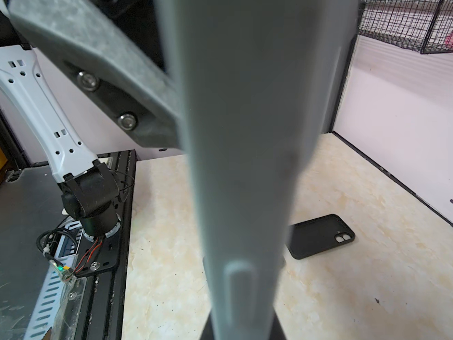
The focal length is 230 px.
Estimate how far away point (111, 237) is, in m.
0.47
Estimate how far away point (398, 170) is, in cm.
68.7
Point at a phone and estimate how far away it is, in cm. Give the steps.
Position in the image: (325, 233)
Opposite edges: (313, 218), (324, 251)
Apparent span = sqrt((324 - 313)**2 + (251 - 218)**2) = 35 px
Real span ~ 7.2 cm
Distance = focal length * real span / apparent span = 230 * 7.2 / 35 = 47.3 cm
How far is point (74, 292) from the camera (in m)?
0.38
